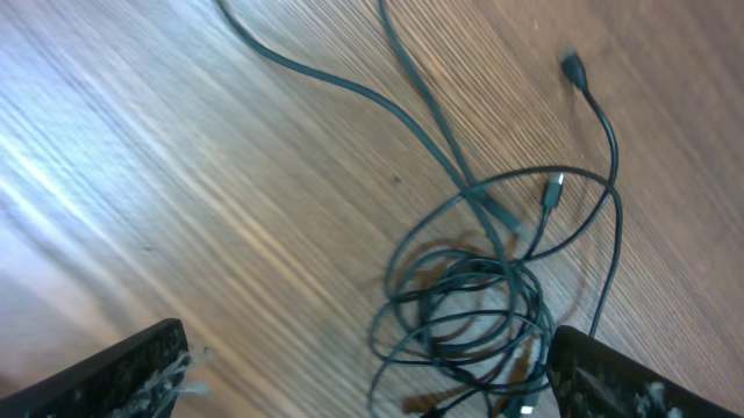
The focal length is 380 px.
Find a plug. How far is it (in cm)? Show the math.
Location: (572, 64)
Edge pixels: (565, 54), (586, 90)
Size in the image = √((586 − 565)² + (90 − 54)²) = 42 px
Physical size ≈ 2.6 cm
Distance = focal length × physical size ÷ size in the image = 380 × 2.6 ÷ 42 = 23.5 cm
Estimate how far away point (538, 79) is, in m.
0.23
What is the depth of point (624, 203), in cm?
25.6
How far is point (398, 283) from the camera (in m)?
0.26
